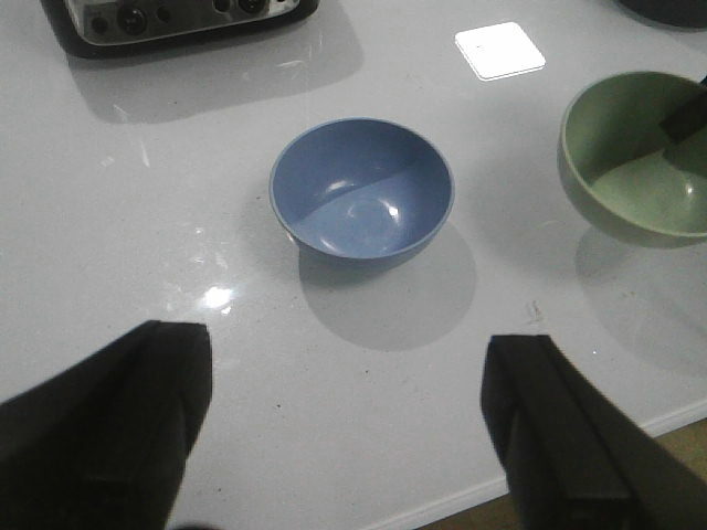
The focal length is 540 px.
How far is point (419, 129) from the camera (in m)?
0.51
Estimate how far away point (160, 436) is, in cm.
8.1
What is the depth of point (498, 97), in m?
0.53
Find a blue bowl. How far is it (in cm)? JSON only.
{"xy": [361, 188], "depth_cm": 45.6}
